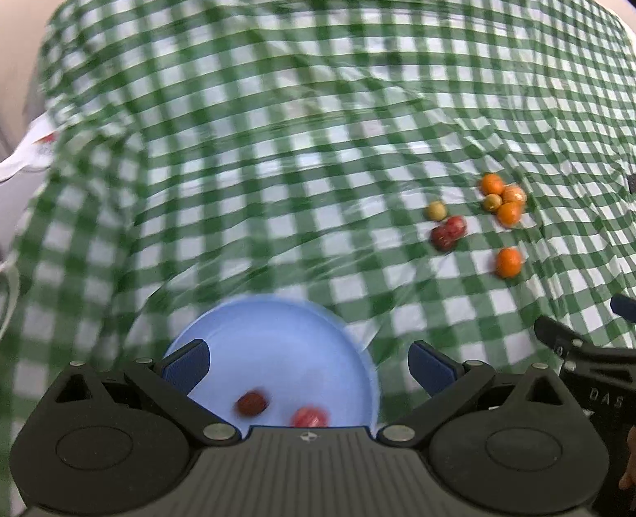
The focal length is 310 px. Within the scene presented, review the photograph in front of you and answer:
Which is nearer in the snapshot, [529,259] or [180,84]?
[529,259]

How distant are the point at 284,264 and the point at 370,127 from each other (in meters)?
0.30

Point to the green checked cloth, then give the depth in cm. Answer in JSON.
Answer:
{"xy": [279, 159], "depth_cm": 46.0}

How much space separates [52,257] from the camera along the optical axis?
24.2cm

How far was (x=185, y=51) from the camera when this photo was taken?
1.264 ft

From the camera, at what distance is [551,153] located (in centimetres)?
46.6

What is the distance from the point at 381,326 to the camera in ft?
0.98

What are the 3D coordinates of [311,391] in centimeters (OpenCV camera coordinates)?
(-0.6, 11.9, 25.7)

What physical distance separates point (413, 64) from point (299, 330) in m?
0.51

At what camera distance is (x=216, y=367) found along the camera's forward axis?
0.27m

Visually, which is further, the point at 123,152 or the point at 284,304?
the point at 123,152

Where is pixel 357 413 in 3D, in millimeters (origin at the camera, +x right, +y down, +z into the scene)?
(35, 134, 240)

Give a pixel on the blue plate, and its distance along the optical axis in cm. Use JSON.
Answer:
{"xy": [279, 340], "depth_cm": 28.5}

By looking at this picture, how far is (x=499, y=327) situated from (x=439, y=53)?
505 millimetres

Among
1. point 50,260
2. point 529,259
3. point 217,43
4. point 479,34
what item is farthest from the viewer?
point 479,34

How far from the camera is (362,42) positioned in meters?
0.44

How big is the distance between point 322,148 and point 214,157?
17.9 cm

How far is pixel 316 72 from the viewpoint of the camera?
0.45m

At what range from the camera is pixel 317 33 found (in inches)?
16.73
